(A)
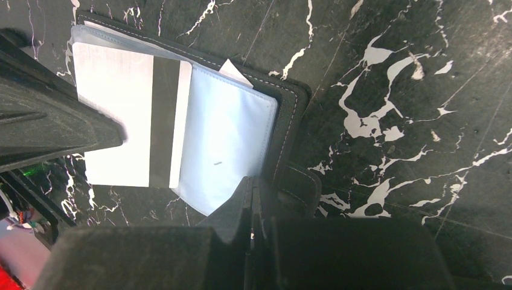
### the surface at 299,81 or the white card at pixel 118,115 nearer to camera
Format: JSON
{"answer": "surface at 299,81"}

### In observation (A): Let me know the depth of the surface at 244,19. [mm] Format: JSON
{"answer_mm": 121}

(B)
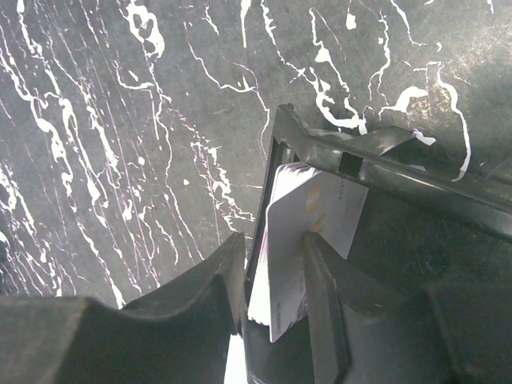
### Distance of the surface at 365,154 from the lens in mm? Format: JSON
{"answer_mm": 114}

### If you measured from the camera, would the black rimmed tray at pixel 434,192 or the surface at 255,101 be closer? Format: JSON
{"answer": "black rimmed tray at pixel 434,192"}

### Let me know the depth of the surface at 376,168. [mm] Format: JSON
{"answer_mm": 111}

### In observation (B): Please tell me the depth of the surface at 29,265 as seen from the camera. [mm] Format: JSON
{"answer_mm": 451}

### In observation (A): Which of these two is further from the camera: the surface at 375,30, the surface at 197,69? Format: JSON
{"answer": "surface at 197,69"}

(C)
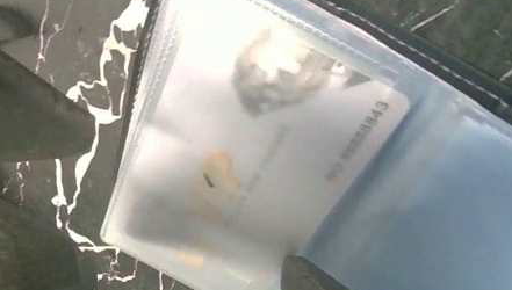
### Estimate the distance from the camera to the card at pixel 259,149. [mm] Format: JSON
{"answer_mm": 134}

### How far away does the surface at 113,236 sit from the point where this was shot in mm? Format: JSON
{"answer_mm": 165}

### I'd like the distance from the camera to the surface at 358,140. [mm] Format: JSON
{"answer_mm": 122}

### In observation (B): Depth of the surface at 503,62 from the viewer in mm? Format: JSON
{"answer_mm": 140}

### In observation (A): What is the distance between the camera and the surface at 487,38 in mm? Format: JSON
{"answer_mm": 86}

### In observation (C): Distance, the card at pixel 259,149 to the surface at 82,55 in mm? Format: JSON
{"answer_mm": 103}

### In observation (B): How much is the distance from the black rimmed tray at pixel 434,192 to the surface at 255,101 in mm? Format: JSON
{"answer_mm": 135}

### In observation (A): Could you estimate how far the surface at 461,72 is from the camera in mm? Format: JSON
{"answer_mm": 93}

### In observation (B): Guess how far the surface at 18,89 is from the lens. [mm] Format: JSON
{"answer_mm": 361}

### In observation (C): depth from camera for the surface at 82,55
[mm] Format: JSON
{"answer_mm": 200}

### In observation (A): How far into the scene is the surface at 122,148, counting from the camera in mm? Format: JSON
{"answer_mm": 154}

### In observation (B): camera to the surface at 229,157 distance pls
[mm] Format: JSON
{"answer_mm": 233}

